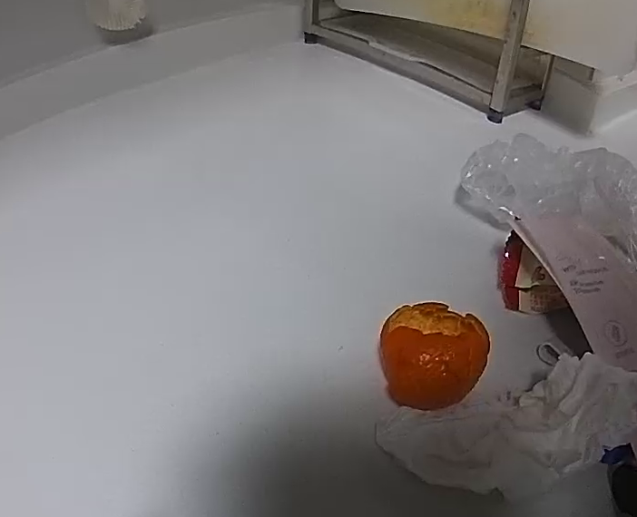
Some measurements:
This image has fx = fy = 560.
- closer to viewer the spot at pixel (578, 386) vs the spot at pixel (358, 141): The spot at pixel (578, 386).
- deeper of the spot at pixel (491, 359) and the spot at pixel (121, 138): The spot at pixel (121, 138).
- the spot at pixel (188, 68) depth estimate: 18.0 in.
